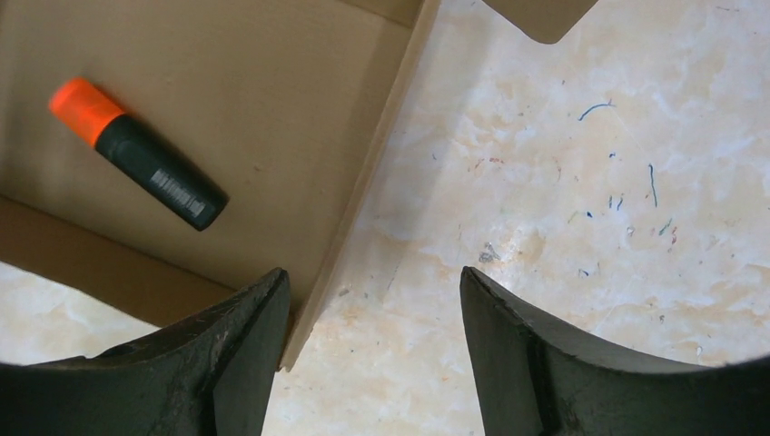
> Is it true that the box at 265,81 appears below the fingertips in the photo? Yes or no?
No.
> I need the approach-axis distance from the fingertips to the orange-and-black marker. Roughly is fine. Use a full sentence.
Measured along the approach axis, the fingertips are short of the orange-and-black marker by 9cm.
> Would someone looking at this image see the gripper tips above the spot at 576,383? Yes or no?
Yes.
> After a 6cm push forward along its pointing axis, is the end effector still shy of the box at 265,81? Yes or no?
Yes.
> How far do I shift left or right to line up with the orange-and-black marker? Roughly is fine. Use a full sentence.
The TCP must translate sideways to align with the orange-and-black marker, by 14cm left.
